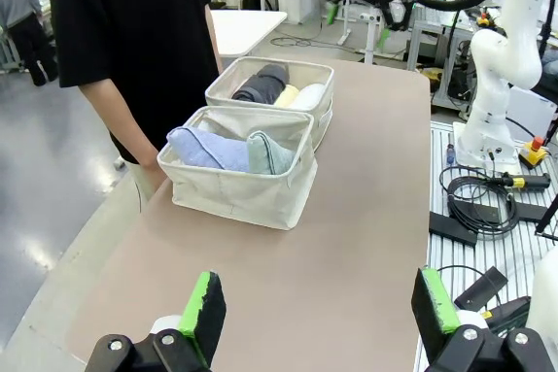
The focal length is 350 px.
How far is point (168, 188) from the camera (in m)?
0.755
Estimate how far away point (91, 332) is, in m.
0.504
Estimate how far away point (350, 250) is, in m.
0.654
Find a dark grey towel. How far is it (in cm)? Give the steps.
Pixel: (264, 86)
Opposite edges: (252, 77), (276, 100)
Apparent size = √((276 - 252)² + (100 - 77)²) = 33 px
True size ≈ 8.3 cm
Distance = focal length × true size / apparent size = 350 × 8.3 / 33 = 88.0 cm
